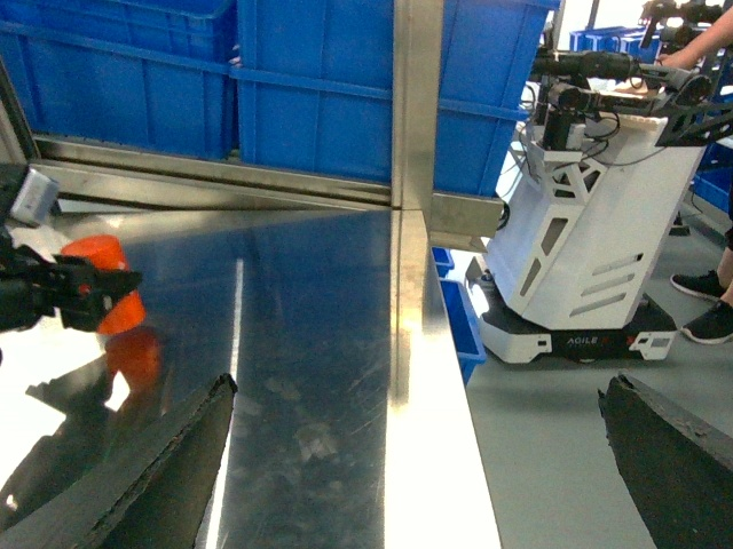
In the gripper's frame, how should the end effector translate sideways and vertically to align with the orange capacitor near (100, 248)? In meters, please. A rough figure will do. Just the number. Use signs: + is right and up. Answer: (-0.26, -0.11)
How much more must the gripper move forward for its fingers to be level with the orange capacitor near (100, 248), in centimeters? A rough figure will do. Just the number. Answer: 29
